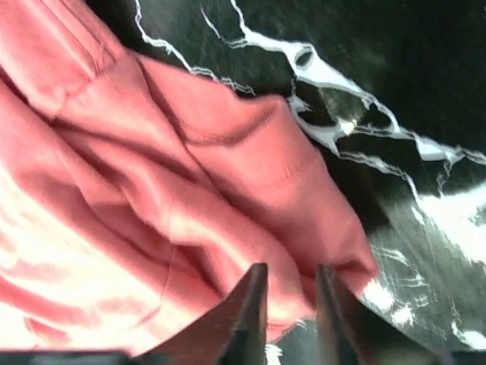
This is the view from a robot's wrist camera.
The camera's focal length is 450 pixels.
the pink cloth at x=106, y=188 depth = 6.4in
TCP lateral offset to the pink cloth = Left 2.7in
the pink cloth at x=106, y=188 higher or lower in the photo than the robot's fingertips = Higher
